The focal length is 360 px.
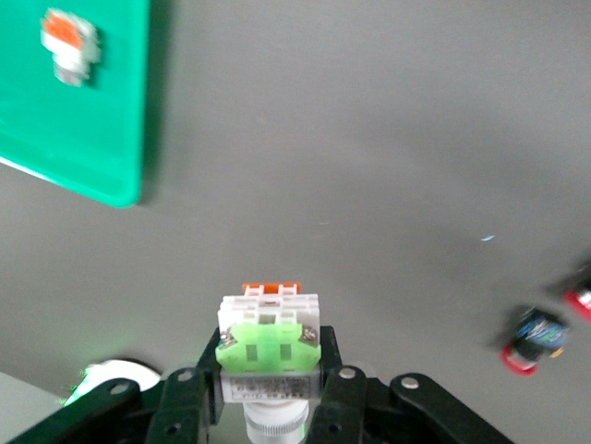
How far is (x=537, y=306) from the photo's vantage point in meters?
0.39

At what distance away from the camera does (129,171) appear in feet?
1.32

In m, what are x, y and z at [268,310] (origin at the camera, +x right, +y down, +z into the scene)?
(-0.011, 0.030, 0.130)

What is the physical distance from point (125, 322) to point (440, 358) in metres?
0.49

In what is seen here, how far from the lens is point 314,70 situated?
33.1 cm

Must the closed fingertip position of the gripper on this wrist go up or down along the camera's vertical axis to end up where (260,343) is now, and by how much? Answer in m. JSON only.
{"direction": "up", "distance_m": 0.022}

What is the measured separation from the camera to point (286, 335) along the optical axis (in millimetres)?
123

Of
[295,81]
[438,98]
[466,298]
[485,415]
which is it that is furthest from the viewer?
[485,415]

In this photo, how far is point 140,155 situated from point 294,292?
12.56 inches

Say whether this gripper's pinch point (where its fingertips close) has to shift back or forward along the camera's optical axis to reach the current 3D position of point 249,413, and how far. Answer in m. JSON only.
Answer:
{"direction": "back", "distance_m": 0.027}

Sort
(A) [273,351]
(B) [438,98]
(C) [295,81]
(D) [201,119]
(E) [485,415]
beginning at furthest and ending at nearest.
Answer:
(E) [485,415]
(D) [201,119]
(C) [295,81]
(B) [438,98]
(A) [273,351]

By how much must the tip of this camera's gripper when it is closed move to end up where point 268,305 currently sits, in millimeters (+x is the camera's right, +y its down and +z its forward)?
(-1, -32, -30)

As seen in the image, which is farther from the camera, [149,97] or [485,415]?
[485,415]

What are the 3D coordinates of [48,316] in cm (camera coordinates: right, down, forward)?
(-45.1, 16.4, 64.0)

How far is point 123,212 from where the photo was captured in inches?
18.66

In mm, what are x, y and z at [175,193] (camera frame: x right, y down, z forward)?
(-150, -39, 438)

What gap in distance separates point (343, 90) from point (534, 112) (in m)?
0.17

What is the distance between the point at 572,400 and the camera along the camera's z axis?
44.9 cm

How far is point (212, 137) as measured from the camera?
389 millimetres

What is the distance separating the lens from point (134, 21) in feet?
1.04

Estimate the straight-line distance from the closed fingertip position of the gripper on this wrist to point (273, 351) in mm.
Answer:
44

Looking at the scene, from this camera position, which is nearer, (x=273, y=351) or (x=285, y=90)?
(x=273, y=351)

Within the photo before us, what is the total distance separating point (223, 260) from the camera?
1.552ft

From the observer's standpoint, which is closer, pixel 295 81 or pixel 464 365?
pixel 295 81

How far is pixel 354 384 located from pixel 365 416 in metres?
0.01

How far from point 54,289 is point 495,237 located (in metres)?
0.66

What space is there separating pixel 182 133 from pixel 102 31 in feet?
0.40
